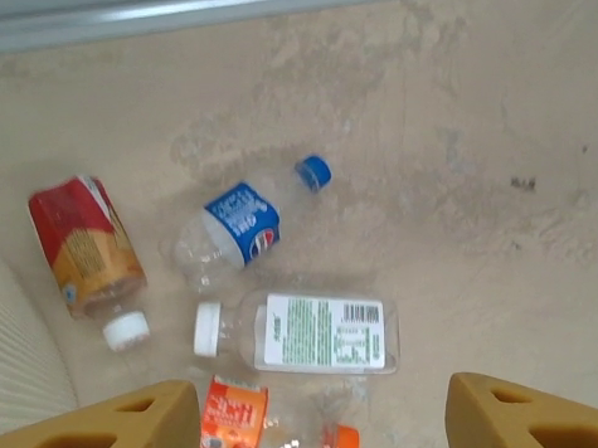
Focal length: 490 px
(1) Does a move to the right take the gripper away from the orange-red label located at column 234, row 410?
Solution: yes
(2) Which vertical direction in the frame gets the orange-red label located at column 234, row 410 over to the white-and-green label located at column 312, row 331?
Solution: up
